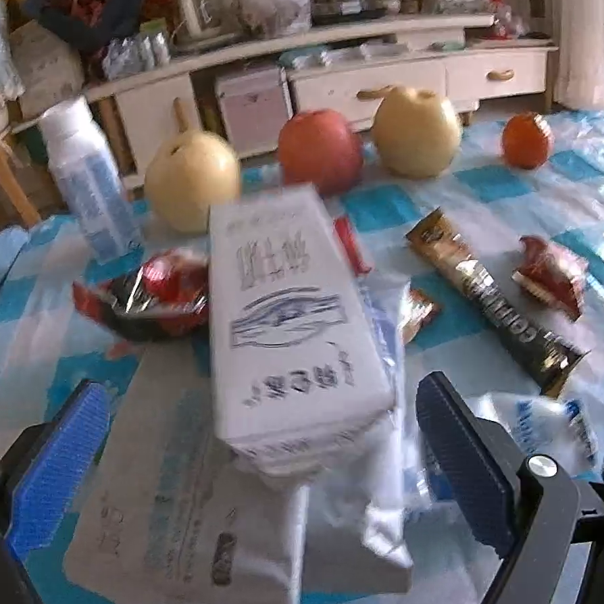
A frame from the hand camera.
<question>is the white carton @ <292, 320> narrow enough for a gripper opening of 3 centimeters? True or false?</question>
<answer>False</answer>
<question>With the red wrapper as the goal, is the required motion of the white carton @ <292, 320> to the left or to the right in the image?</question>
<answer>left</answer>
<question>To place the silver foil bag @ <194, 530> at the white carton @ <292, 320>, would a person move it down or up in the picture?</question>
<answer>up</answer>
<question>Across the image, toward the white carton @ <292, 320>, which way does the silver foil bag @ <194, 530> need to go? Left or right?</question>
<answer>right</answer>
